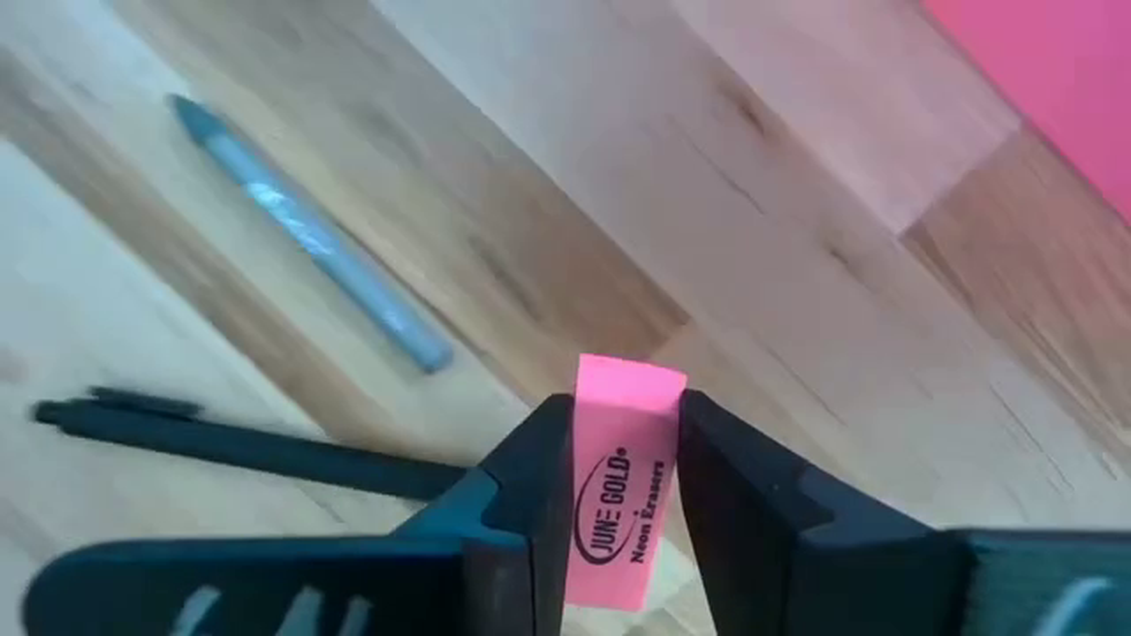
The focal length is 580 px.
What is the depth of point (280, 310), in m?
0.140
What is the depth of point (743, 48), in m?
0.119
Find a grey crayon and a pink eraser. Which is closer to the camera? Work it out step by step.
Grey crayon: at (356, 272), depth ~ 13.5 cm
Pink eraser: at (626, 398), depth ~ 9.5 cm
Compare the depths: 9.5 < 13.5
Closer: pink eraser
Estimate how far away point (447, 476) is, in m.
0.143
